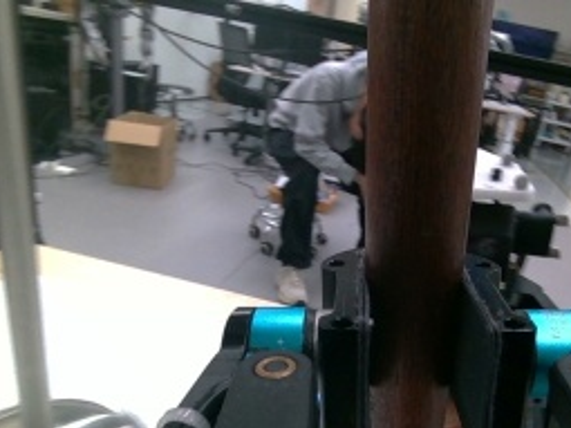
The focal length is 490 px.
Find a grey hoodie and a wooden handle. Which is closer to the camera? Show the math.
Grey hoodie: at (332, 81), depth ≈ 181.0 cm
Wooden handle: at (428, 36), depth ≈ 7.5 cm
Depths: 7.5 < 181.0
Closer to the camera: wooden handle
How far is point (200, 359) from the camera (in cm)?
49.1
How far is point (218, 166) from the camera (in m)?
3.645
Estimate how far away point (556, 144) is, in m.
5.226
